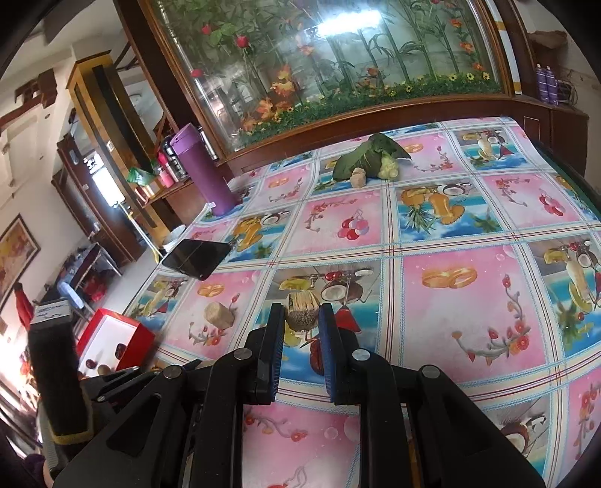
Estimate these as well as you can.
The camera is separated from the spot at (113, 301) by 237.8 cm.
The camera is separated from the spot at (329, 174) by 43.9 cm.
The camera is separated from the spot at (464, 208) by 22.5 cm.
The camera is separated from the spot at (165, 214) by 195.8 cm.
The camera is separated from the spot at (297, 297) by 12.1 cm.
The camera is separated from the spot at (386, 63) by 82.8 cm.
